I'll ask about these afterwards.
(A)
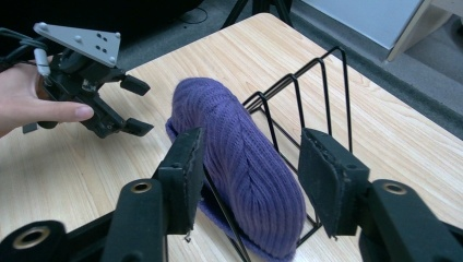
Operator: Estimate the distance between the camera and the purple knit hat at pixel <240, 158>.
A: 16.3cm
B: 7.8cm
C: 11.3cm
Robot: A
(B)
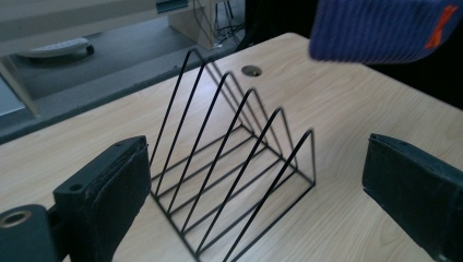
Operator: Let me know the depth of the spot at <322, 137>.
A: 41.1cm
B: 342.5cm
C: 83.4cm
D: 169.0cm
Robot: A
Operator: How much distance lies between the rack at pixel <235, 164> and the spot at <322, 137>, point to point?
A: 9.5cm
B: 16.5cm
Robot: B
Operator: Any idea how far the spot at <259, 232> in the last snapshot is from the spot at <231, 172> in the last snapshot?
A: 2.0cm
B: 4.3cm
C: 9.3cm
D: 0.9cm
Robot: C
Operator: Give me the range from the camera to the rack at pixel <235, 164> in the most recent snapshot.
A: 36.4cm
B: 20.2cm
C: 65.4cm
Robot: A
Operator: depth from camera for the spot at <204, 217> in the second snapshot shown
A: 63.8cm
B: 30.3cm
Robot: B
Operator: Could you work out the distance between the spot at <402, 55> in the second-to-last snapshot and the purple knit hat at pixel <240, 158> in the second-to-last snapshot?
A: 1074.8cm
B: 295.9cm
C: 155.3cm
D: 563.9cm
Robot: C
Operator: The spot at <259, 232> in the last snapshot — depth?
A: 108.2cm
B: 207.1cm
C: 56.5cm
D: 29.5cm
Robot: D
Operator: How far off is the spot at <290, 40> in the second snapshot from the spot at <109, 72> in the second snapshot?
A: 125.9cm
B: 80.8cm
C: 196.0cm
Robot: A
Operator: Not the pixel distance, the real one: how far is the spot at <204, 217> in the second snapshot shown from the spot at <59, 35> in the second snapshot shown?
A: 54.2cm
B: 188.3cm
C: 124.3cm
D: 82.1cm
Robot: C
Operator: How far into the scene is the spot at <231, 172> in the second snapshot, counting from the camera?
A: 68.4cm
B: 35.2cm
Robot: B
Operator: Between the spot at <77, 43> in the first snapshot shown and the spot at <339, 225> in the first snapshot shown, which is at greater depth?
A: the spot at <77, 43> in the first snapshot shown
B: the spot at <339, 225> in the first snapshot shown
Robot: A
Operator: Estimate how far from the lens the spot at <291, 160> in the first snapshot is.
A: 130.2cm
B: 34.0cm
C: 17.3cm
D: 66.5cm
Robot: B
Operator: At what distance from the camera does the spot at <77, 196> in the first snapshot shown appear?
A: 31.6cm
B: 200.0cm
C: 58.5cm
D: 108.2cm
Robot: A
